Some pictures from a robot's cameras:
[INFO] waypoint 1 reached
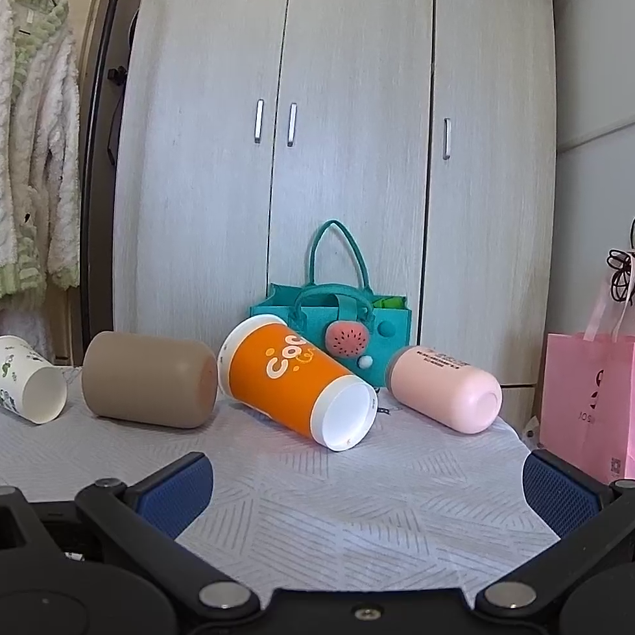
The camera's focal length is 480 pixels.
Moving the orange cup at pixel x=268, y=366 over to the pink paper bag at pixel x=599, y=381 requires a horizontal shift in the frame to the right.
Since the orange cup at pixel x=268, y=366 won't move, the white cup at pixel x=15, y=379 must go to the right in the image to meet it.
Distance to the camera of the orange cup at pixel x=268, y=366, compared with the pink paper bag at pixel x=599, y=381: closer.
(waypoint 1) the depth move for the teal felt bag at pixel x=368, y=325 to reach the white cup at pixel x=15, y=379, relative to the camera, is closer
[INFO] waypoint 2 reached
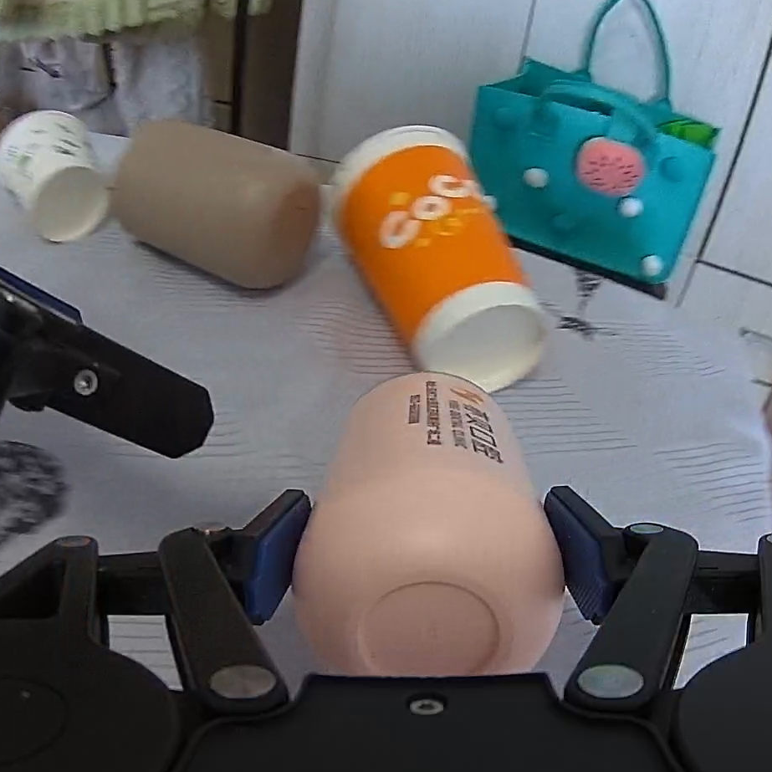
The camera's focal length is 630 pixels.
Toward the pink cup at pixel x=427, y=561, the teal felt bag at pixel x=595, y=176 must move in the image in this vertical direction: down.
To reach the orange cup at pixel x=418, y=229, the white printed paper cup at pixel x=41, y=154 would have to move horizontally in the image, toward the right.
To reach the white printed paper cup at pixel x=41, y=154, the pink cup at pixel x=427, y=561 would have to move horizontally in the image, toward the left.
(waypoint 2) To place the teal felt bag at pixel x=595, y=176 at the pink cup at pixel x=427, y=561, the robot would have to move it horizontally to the left in the image.
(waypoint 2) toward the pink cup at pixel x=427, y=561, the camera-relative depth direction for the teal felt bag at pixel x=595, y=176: closer
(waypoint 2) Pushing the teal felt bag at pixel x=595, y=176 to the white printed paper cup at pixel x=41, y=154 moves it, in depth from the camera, closer
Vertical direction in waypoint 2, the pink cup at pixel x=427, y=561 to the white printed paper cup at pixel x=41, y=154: up.
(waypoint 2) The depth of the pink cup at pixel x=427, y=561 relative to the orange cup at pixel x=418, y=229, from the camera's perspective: closer.
